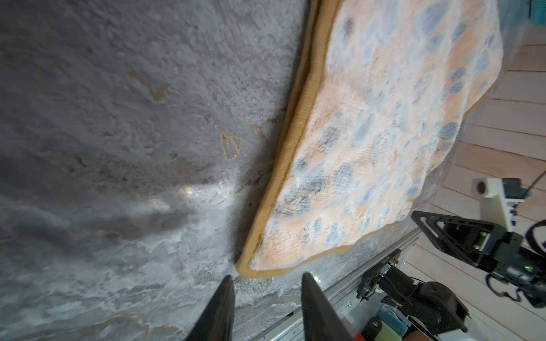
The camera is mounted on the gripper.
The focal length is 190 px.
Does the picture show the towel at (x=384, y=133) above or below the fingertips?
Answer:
Above.
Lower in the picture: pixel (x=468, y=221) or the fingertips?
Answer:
The fingertips.
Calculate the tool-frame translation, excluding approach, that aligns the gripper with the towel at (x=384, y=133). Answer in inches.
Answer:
Right 4.2 in; up 1.7 in.
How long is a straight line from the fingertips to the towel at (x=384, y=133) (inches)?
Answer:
About 6.2 in.
